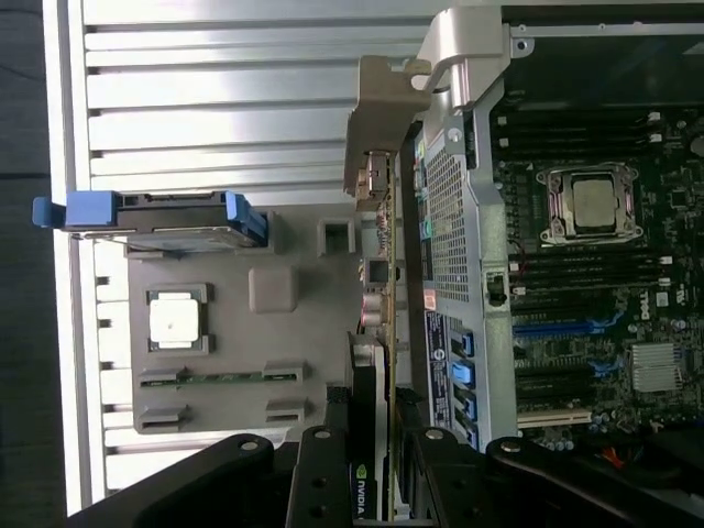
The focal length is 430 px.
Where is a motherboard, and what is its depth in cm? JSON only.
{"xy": [600, 187], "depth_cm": 40.6}
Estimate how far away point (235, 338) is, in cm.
40.5
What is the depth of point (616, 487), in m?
0.083
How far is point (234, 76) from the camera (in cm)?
41.7
